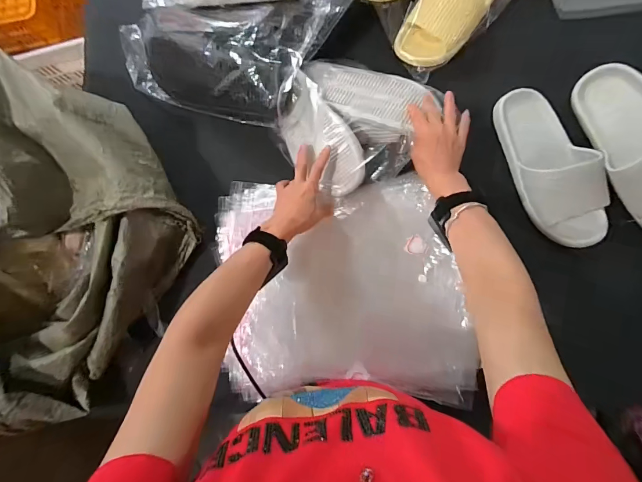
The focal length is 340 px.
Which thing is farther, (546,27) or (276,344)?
(546,27)

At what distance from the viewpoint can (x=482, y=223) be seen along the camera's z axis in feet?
1.356

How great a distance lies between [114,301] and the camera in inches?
21.09

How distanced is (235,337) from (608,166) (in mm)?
648

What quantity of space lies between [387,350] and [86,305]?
490 mm

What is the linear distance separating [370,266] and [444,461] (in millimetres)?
367

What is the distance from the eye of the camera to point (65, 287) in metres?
0.624

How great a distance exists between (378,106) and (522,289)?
1.170 feet

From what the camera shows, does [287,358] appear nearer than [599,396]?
Yes

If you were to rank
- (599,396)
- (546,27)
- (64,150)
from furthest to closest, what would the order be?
(599,396), (546,27), (64,150)

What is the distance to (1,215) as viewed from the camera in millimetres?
525

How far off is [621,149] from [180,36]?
722mm

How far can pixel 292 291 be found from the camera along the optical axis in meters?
0.568

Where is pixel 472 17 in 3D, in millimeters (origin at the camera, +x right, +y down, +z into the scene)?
(276, -406, 612)

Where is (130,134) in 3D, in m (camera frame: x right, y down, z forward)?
(-0.314, -0.176, 0.556)

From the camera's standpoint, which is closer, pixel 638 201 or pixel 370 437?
pixel 370 437

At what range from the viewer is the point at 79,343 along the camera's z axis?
21.50 inches

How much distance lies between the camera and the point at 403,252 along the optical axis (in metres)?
0.567

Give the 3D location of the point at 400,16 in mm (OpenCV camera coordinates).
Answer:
(142, -399, 599)

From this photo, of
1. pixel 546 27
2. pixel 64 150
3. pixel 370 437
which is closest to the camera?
pixel 370 437

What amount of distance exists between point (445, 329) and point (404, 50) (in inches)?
19.67

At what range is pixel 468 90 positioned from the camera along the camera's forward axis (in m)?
0.682

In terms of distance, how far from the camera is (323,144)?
535 millimetres
